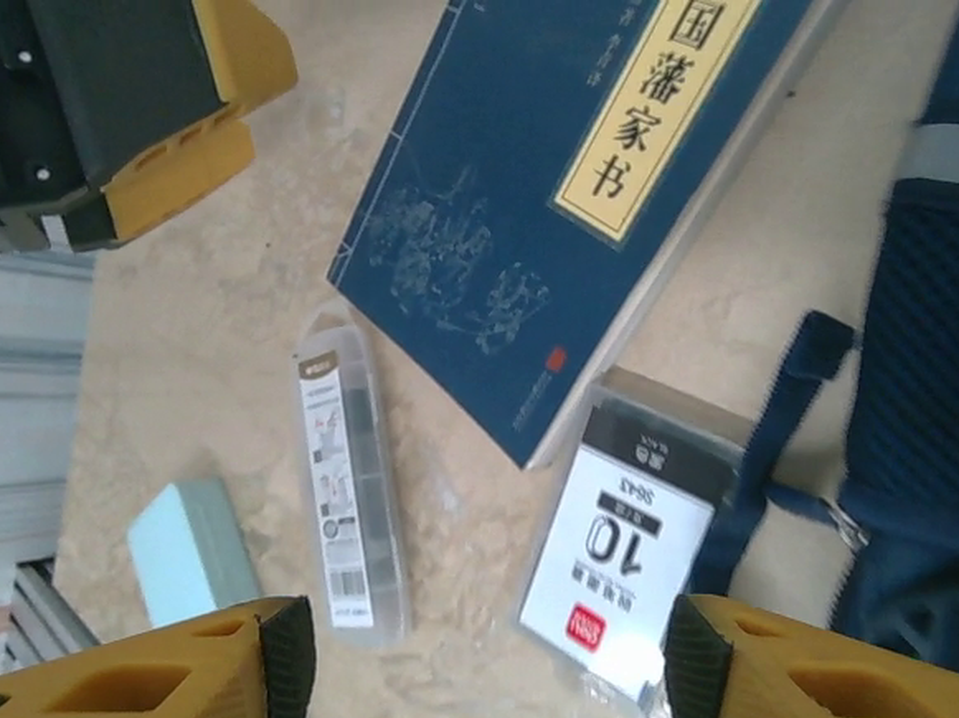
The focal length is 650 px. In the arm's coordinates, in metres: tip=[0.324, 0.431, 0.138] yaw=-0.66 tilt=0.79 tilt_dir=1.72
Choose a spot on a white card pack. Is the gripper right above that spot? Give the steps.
White card pack: at (629, 553)
Going straight down, the gripper lands at: (718, 531)
Error right in the image ≈ -0.028 m
Error up in the image ≈ -0.010 m
Image right, in the arm's axes = (cos(yaw), sin(yaw)) = (cos(-0.66), sin(-0.66)) = (0.790, -0.613)
Image up, in the arm's axes = (-sin(yaw), cos(yaw)) = (0.613, 0.790)
Move = error right × image right + error up × image up = -0.028 × (0.790, -0.613) + (-0.010) × (0.613, 0.790) = (-0.028, 0.009) m
Goal = tip + move = (0.324, 0.431) + (-0.028, 0.009) = (0.296, 0.440) m
Distance to move = √((-0.028)² + 0.009²) = 0.029 m
Lined up (within 0.02 m)? 0.029 ≥ 0.02, so no
